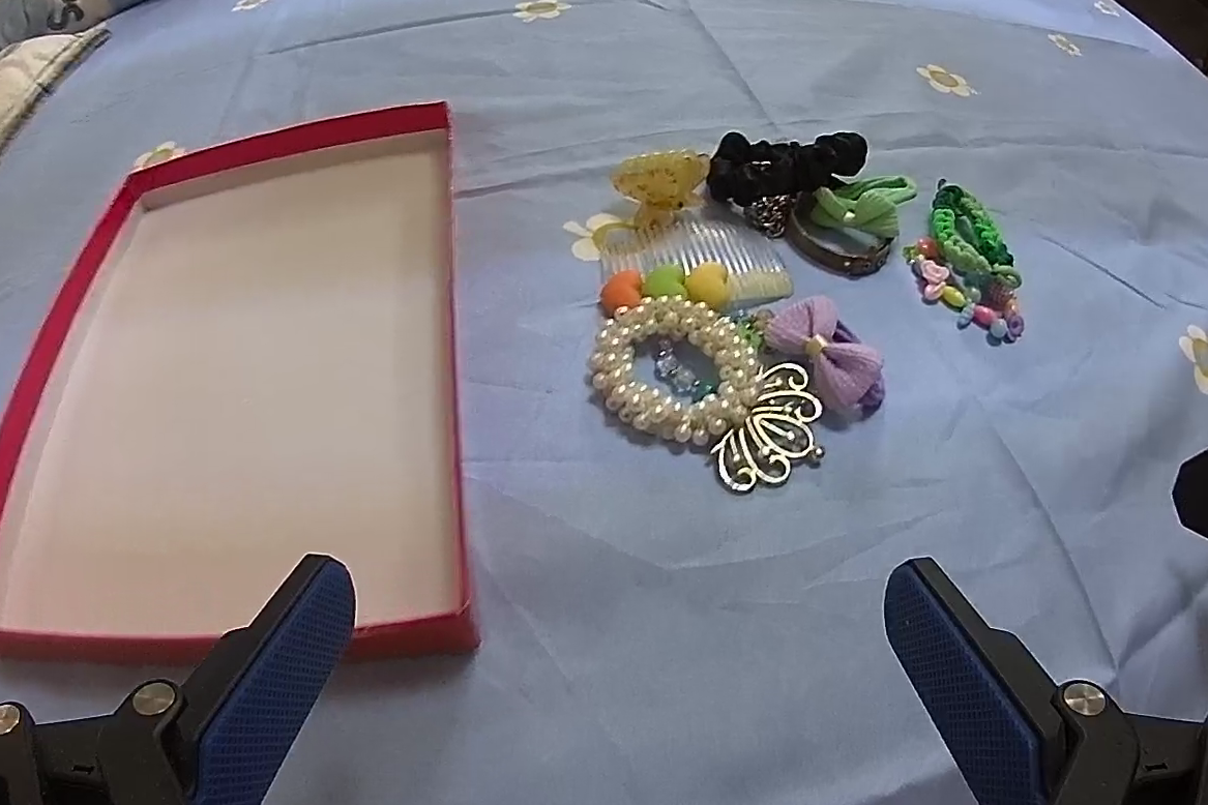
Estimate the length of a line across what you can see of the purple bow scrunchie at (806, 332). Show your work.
Physical size ≈ 5.3 cm
Edge pixels: (784, 308), (879, 405)
Apparent size = sqrt((879 - 784)^2 + (405 - 308)^2) = 136 px
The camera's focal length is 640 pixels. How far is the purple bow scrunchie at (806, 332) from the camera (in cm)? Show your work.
Depth = focal length * physical size / apparent size = 640 * 5.3 / 136 = 24.9 cm
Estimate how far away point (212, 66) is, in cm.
42.9
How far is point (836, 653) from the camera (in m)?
0.171
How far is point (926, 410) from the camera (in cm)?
22.9
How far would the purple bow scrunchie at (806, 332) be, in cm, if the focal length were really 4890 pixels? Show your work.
Depth = focal length * physical size / apparent size = 4890 * 5.3 / 136 = 190.6 cm
